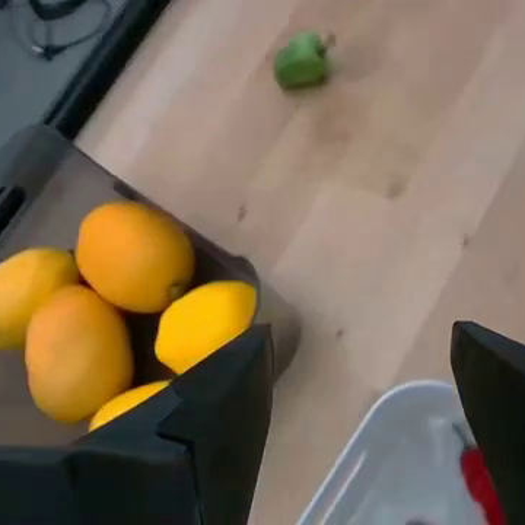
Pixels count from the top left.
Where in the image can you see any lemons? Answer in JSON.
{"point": [123, 298]}
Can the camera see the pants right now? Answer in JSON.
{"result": false}
